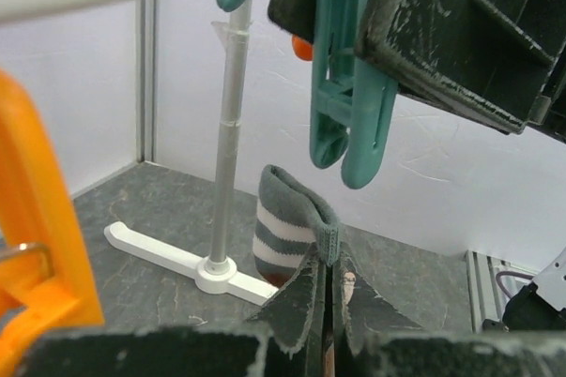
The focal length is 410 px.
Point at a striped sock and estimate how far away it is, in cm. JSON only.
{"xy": [298, 219], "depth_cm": 14.5}
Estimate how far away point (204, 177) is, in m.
0.91
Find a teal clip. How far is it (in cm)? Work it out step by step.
Pixel: (353, 98)
Endpoints: (313, 79), (396, 82)
Apparent size = √((396 − 313)² + (82 − 79)²) = 83 px
Actual size ≈ 2.1 cm
Distance = focal length × actual size / apparent size = 410 × 2.1 / 83 = 10.4 cm
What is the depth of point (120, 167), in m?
0.83
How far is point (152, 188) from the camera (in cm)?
78.2
